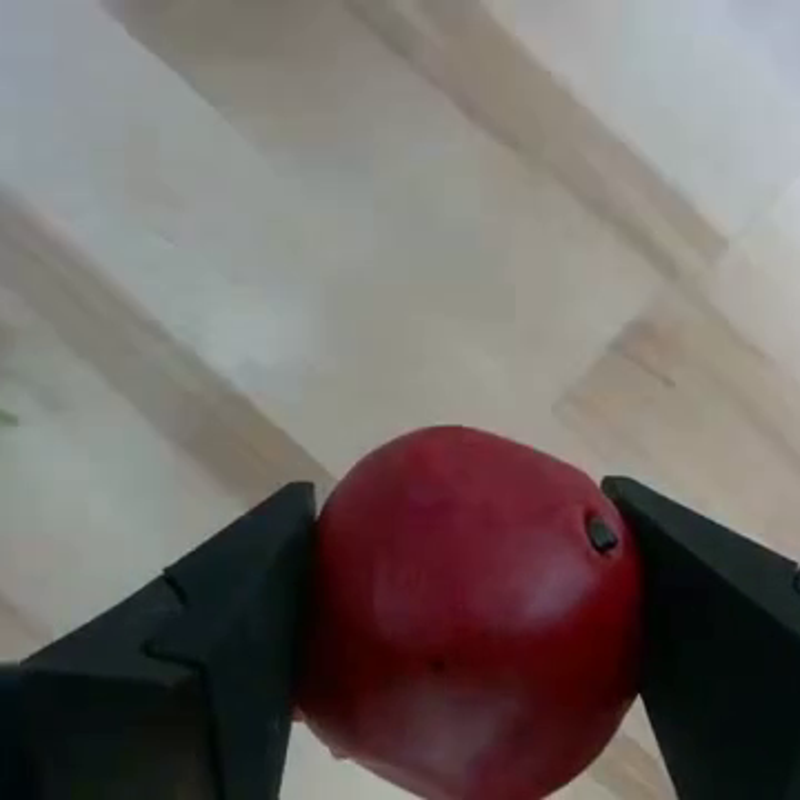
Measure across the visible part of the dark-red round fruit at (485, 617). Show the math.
True size ≈ 3.9 cm
Edges: (312, 597), (640, 635)
Size in pixels = √((640 − 312)² + (635 − 597)²) = 330 px
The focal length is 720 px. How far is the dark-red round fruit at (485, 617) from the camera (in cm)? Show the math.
Distance = focal length × true size ÷ size in pixels = 720 × 3.9 ÷ 330 = 8.5 cm
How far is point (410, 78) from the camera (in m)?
0.16
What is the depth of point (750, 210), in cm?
16.4
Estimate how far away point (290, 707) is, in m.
0.09
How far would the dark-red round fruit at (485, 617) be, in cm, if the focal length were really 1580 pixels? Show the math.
Distance = focal length × true size ÷ size in pixels = 1580 × 3.9 ÷ 330 = 18.7 cm
